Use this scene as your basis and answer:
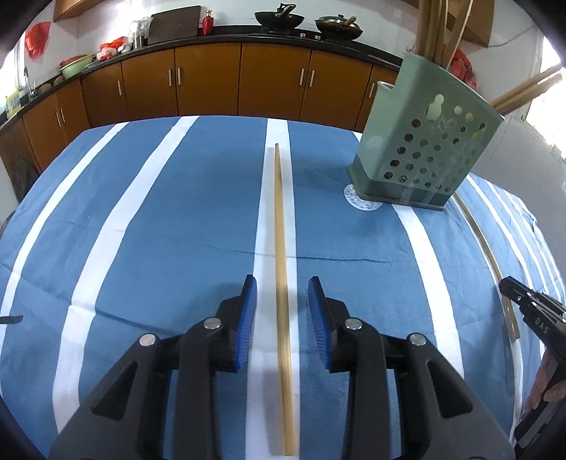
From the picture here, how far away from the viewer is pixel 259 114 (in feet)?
3.924

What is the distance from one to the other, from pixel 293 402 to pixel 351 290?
0.081 meters

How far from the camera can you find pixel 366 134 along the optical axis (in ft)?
0.618

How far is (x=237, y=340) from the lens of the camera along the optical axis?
0.070 metres

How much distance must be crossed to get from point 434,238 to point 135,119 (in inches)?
63.89

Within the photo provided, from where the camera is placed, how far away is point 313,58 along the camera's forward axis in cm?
92.5

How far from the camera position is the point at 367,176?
0.629ft

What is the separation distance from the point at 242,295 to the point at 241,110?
1335 millimetres

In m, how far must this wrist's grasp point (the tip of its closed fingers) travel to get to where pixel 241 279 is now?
0.026

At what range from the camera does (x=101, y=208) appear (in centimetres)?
15.0

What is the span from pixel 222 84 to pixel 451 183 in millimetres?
1265

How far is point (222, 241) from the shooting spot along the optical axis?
0.488 ft

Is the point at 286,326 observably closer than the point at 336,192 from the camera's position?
Yes

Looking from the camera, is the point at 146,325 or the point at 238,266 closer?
the point at 146,325

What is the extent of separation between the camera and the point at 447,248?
175 mm

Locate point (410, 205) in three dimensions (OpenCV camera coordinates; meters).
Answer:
(0.140, -0.028, 0.207)

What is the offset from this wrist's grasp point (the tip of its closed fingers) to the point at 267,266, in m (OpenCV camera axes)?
(-0.009, -0.011, 0.011)

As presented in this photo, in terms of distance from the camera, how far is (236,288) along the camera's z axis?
0.421ft

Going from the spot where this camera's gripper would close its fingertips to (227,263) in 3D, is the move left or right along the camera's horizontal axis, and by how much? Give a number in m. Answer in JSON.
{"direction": "left", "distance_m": 0.036}

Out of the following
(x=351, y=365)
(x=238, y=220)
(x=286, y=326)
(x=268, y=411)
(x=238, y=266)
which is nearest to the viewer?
(x=351, y=365)

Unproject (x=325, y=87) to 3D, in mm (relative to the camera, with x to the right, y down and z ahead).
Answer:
(258, -854, 1072)

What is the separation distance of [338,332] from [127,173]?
239 millimetres

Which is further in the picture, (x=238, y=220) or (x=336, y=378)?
(x=238, y=220)

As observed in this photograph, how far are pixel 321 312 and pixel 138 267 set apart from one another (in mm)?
122

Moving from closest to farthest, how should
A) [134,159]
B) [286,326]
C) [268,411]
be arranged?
[268,411] → [286,326] → [134,159]

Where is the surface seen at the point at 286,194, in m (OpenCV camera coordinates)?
(0.003, -0.032, 0.188)

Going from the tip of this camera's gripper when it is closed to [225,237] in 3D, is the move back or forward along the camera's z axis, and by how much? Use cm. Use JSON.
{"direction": "forward", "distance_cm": 2.0}
